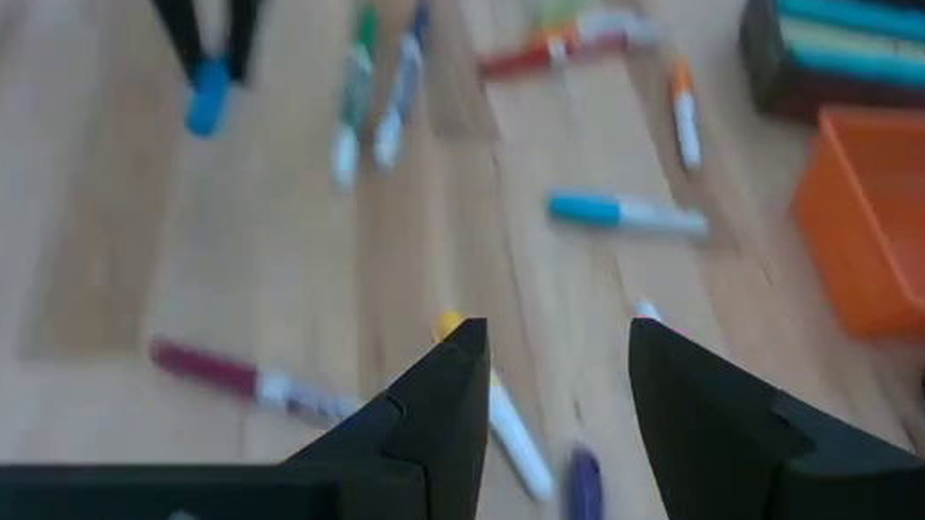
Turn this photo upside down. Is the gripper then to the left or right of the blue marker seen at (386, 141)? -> left
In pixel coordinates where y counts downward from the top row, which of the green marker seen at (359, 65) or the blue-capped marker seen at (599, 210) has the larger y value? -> the blue-capped marker
